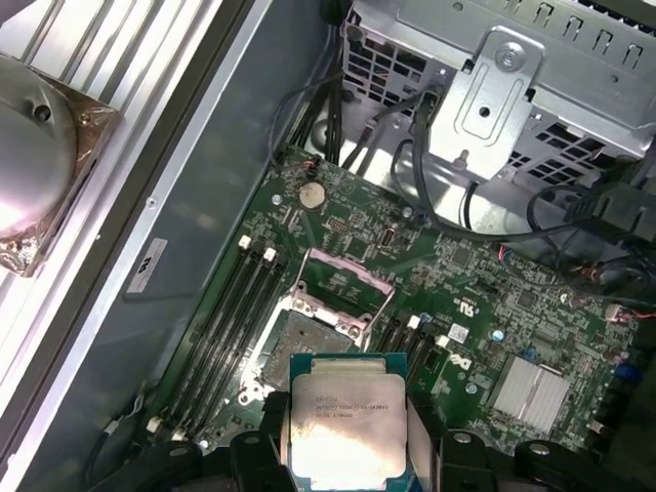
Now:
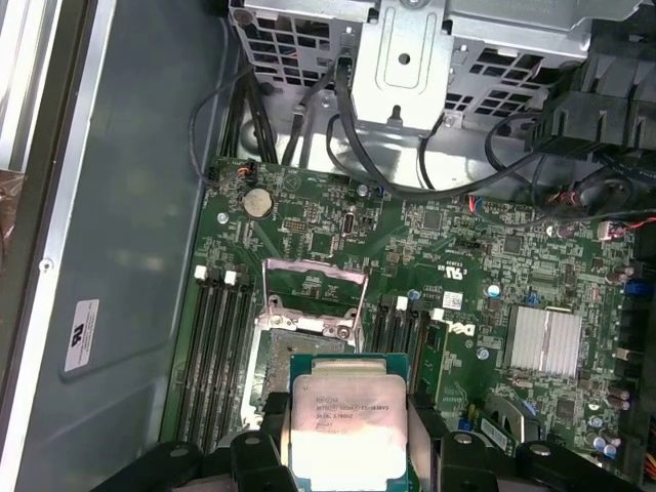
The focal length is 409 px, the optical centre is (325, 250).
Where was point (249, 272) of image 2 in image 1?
[286, 254]
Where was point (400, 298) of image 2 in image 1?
[413, 317]
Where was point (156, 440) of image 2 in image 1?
[160, 376]
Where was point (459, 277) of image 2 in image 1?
[470, 314]
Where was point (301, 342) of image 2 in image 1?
[314, 330]
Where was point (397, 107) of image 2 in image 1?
[465, 151]
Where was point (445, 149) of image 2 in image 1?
[491, 196]
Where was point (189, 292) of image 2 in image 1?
[227, 256]
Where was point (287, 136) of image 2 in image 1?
[353, 144]
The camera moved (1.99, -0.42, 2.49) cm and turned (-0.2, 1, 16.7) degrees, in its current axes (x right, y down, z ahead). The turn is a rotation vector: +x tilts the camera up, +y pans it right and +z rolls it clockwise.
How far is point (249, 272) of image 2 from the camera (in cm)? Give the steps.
Match in image 1: (286, 254)
Lens distortion: small
Corrected for the turn = (286, 254) rotated by (0.2, -1, -16.7) degrees = (281, 265)
Disparity in x = 281 - 249 = 32 px
Pixels from centre = 281 - 325 = -44 px
Depth = (focal length * move right - pixels from centre * move ahead) / disparity = (409 * 1.99 - (-44) * 2.49) / 32 = (813.91 - (-109.56)) / 32 = 923.47 / 32 = 28.9 cm
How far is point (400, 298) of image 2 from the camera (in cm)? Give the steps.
Match in image 1: (413, 317)
Lens distortion: small
Corrected for the turn = (413, 317) rotated by (0.2, -1, -16.7) degrees = (421, 288)
Disparity in x = 421 - 400 = 21 px
Pixels from centre = 421 - 325 = 96 px
Depth = (focal length * move right - pixels from centre * move ahead) / disparity = (409 * 1.99 - 96 * 2.49) / 21 = (813.91 - 239.04) / 21 = 574.87 / 21 = 27.4 cm
